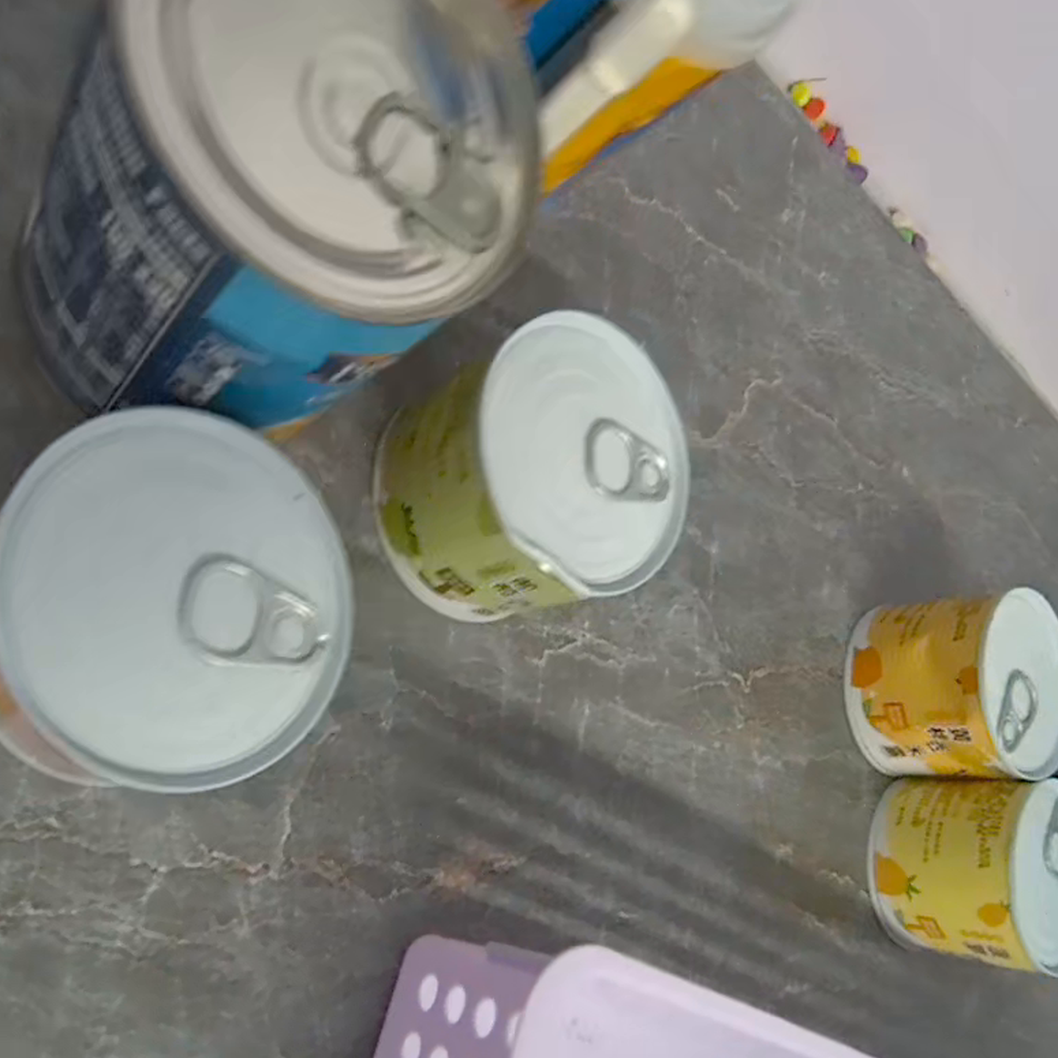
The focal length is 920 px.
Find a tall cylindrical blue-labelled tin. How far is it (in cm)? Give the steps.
Location: (290, 187)
Endpoints: (73, 85), (528, 218)
Size in pixels = √((528 − 73)² + (218 − 85)²) = 474 px
Physical size ≈ 8.6 cm
Depth = focal length × physical size ÷ size in pixels = 920 × 8.6 ÷ 474 = 16.7 cm
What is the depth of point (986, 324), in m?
0.545
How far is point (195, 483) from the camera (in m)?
0.195
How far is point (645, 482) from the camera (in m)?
0.272
